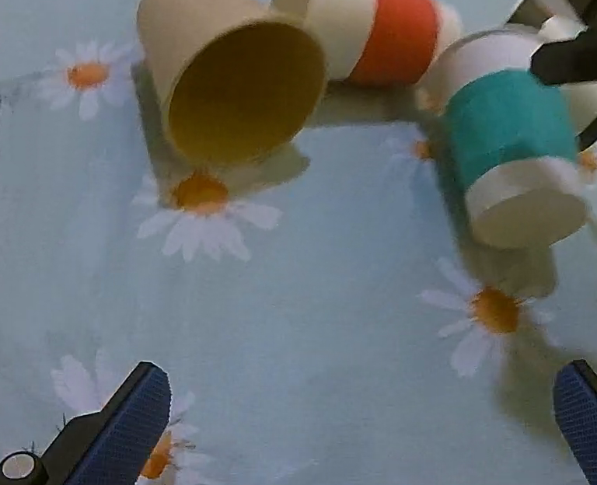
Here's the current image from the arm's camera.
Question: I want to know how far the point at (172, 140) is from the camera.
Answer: About 17.8cm.

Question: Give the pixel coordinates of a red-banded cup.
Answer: (370, 28)

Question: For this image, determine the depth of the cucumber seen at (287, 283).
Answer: I can't find the cucumber in this picture.

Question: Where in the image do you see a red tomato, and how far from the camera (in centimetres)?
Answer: I can't tell, because I don't see any red tomato.

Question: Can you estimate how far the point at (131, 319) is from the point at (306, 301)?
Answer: The distance is about 6.5cm.

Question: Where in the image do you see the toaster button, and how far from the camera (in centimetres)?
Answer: I can't find the toaster button in this picture.

